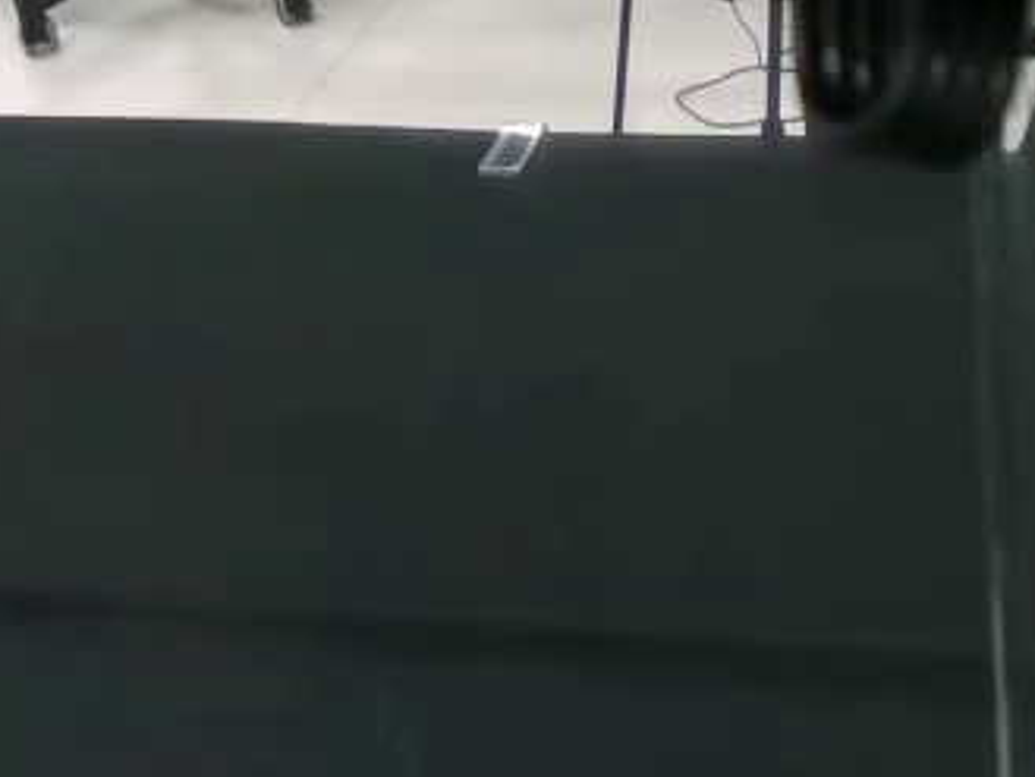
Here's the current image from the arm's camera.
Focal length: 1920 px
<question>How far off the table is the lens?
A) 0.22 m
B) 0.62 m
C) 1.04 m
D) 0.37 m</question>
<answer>D</answer>
